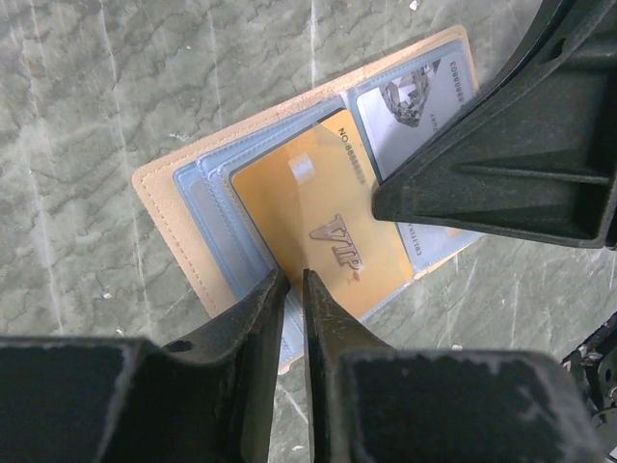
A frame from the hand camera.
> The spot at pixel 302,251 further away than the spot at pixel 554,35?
Yes
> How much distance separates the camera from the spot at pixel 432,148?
14.4 centimeters
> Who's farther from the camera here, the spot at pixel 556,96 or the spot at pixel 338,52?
The spot at pixel 338,52
